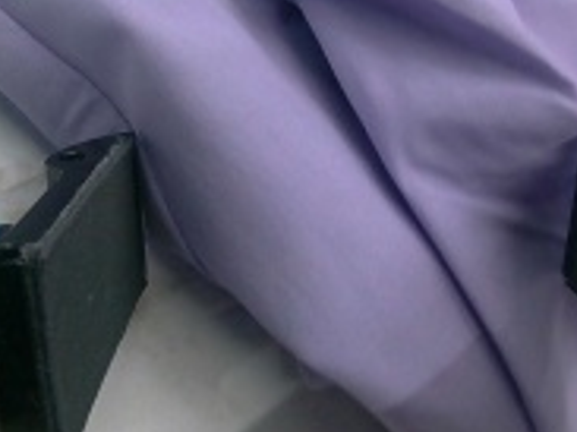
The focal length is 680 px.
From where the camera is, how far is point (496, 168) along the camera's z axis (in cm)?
10.3

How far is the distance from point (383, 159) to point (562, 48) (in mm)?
81

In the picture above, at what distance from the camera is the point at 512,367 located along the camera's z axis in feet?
0.316

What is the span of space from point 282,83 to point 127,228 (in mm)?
31

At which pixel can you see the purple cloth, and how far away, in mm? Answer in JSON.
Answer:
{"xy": [370, 93], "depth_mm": 102}

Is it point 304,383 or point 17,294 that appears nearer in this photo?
point 17,294

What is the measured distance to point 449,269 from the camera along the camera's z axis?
98mm

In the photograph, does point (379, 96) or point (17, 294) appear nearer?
point (17, 294)

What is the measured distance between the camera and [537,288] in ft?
0.332

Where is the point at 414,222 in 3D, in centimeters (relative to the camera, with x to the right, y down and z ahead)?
(1.8, 0.1, 9.9)

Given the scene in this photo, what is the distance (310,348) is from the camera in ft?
0.289

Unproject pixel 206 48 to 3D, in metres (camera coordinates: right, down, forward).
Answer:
(-0.011, -0.023, 0.093)

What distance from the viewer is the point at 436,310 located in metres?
0.095

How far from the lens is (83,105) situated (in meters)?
0.094

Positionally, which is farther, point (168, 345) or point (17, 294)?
point (168, 345)

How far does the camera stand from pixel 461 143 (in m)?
0.102

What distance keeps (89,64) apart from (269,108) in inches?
0.99

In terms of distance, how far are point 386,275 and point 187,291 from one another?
28 mm
